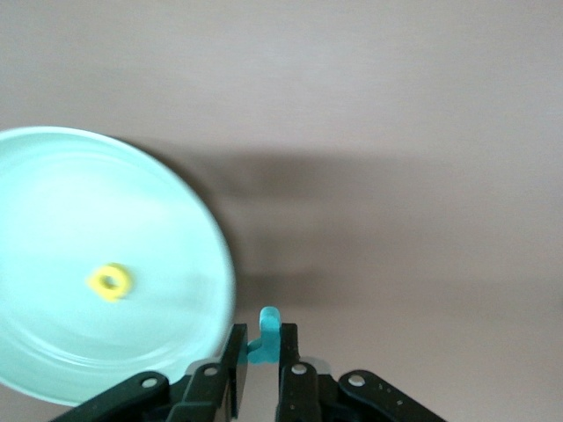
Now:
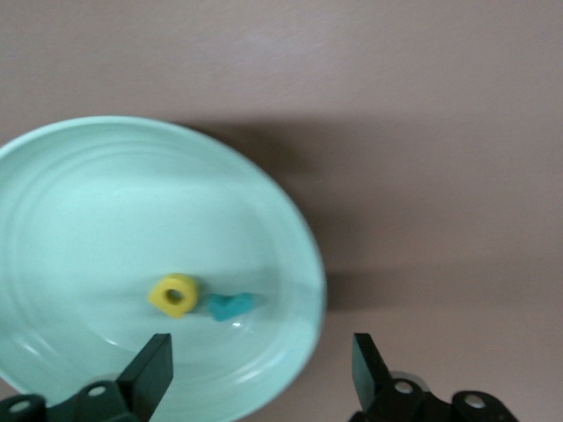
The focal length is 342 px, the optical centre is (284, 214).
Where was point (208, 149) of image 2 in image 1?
[146, 164]
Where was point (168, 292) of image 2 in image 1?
[105, 278]
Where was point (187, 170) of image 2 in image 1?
[131, 179]
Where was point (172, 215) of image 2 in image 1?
[116, 214]
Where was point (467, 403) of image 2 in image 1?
on the gripper
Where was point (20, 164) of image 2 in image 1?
out of view
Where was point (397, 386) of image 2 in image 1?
on the gripper
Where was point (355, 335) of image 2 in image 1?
on the gripper
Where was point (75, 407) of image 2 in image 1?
on the gripper
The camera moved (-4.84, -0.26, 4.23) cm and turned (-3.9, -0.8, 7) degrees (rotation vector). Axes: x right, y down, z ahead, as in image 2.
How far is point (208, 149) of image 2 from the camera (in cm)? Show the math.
Same point in image 1: (146, 164)
Lens distortion: small
Corrected for the turn = (146, 164) rotated by (3.9, 0.8, -7) degrees = (144, 157)
Shift in x = 144 - 208 = -64 px
Pixels from centre = 144 - 284 = -140 px
Depth = (focal length * move right - pixels from centre * move ahead) / shift = (342 * (-4.84) - (-140) * 4.23) / (-64) = (-1655.28 - (-592.2)) / (-64) = -1063.08 / (-64) = 16.6 cm
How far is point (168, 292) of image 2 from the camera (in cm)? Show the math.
Same point in image 1: (105, 278)
Lens distortion: small
Corrected for the turn = (105, 278) rotated by (3.9, 0.8, -7) degrees = (121, 274)
Shift in x = 121 - 168 = -47 px
Pixels from centre = 121 - 284 = -163 px
Depth = (focal length * move right - pixels from centre * move ahead) / shift = (342 * (-4.84) - (-163) * 4.23) / (-47) = (-1655.28 - (-689.49)) / (-47) = -965.79 / (-47) = 20.5 cm
